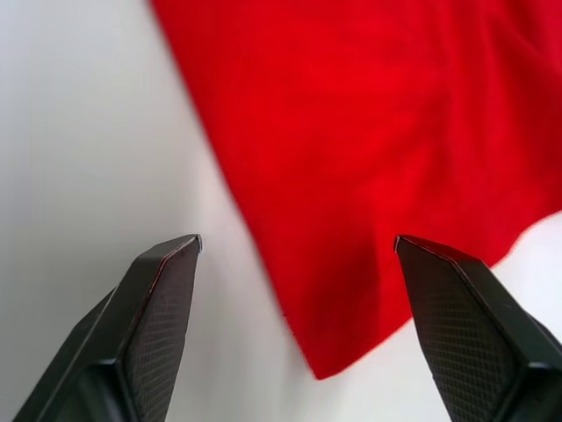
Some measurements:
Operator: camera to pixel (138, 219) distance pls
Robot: Pixel (138, 219) sits about 3.6 in away.
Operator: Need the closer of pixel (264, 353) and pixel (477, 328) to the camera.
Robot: The nearer one is pixel (477, 328).
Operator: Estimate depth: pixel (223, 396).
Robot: I'd estimate 3.9 in.
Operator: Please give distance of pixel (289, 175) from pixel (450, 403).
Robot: ~2.7 in
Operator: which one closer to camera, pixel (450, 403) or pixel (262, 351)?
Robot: Pixel (450, 403), I think.
